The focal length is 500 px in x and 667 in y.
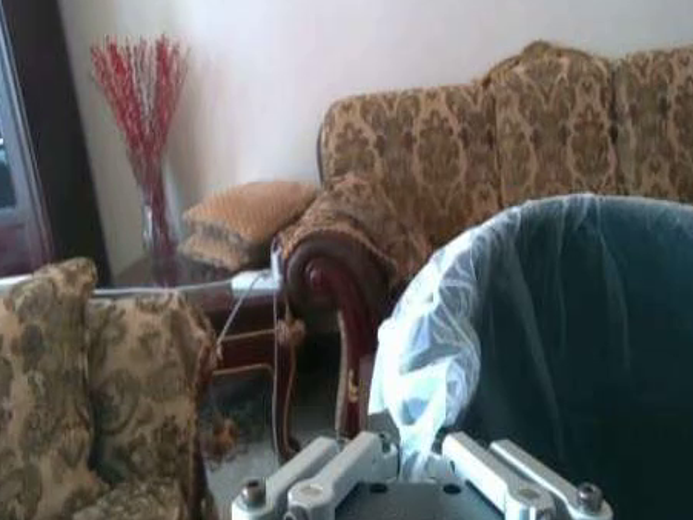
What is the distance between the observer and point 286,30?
2394mm

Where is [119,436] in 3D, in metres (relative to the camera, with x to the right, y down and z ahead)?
(-0.476, 0.277, 1.082)

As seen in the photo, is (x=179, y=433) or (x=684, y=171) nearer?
(x=179, y=433)

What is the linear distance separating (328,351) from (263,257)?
16.93 inches

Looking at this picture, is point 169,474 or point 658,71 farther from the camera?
point 658,71

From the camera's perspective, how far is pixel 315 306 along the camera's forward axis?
1.671 meters

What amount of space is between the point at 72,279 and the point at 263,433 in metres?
1.053

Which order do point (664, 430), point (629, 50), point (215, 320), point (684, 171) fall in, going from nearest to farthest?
point (664, 430)
point (215, 320)
point (684, 171)
point (629, 50)

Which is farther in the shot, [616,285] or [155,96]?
[155,96]

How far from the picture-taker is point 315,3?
2.369 m

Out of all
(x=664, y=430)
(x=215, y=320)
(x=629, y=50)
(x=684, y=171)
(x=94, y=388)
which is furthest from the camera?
(x=629, y=50)

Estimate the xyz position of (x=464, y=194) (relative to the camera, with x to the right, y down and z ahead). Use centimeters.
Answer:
(51.0, -21.1, 212.3)

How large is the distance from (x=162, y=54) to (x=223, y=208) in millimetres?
713

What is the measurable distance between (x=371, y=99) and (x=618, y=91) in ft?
3.540

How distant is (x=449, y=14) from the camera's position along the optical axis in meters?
2.354

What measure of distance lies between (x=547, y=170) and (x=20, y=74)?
2.201 m

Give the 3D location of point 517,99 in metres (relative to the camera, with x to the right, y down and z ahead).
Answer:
(0.743, -0.524, 2.132)

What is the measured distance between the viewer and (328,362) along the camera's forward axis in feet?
5.844

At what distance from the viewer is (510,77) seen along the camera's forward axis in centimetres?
215.7

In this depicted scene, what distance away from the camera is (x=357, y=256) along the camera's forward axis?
1650 mm

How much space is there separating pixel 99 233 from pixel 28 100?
0.580 meters

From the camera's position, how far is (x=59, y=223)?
2.251 meters

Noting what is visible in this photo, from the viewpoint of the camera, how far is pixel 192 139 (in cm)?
249.8
